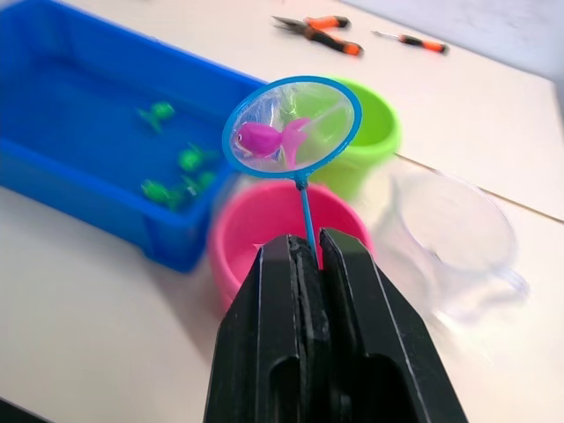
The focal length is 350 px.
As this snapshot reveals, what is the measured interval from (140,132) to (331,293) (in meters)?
0.33

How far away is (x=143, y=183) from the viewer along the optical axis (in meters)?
0.31

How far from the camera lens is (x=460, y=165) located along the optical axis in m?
0.43

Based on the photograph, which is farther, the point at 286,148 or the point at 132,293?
the point at 132,293

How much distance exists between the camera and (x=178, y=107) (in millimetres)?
374

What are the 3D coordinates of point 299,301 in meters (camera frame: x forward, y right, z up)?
(0.067, 0.003, -0.018)

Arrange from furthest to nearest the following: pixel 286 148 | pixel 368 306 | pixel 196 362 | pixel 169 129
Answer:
pixel 169 129 > pixel 196 362 > pixel 286 148 > pixel 368 306

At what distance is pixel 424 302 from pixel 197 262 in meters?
0.20

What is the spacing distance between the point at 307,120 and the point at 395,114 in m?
0.17

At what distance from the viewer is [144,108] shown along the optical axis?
0.37 meters

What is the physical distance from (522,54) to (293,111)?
26.25 inches

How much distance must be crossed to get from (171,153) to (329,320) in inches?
12.06

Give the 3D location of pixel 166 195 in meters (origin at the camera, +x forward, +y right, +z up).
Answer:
(0.303, -0.102, 0.012)

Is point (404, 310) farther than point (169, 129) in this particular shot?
No

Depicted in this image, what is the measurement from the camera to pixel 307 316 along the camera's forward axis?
6.4 cm

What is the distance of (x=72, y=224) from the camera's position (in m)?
0.29

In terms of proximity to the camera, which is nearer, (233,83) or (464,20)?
(233,83)

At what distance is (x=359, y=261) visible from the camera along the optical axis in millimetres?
72

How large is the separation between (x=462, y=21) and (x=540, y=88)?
7.28 inches

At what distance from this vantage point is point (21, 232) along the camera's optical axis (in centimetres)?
27.8

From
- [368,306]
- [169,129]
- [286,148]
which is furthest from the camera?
[169,129]

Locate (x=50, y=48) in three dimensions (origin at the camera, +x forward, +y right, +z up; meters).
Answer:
(0.371, -0.252, 0.175)

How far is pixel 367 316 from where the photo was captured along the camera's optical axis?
2.37 inches
